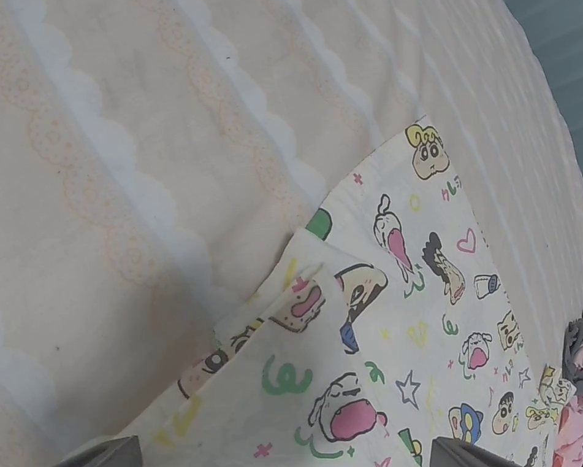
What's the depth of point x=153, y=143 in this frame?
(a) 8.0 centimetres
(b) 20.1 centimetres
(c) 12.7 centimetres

c

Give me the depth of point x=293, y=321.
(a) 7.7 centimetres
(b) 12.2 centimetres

b

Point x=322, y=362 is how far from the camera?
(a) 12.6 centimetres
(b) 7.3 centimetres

a

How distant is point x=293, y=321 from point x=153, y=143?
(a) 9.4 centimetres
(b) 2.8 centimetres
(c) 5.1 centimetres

a

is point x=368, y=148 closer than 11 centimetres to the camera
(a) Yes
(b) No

b

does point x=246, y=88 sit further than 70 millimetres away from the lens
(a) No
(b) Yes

b

